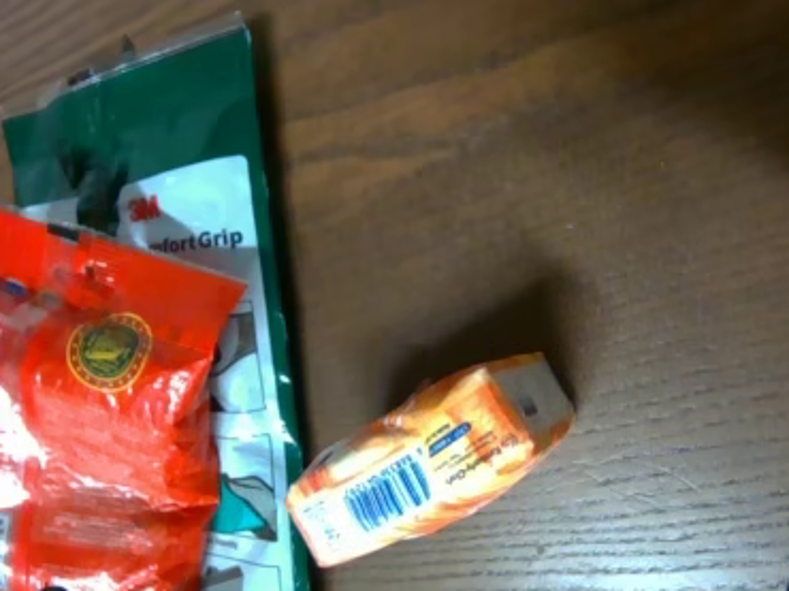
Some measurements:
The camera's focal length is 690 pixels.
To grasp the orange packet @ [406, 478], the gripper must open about 3 cm.
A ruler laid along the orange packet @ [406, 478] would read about 8 cm.
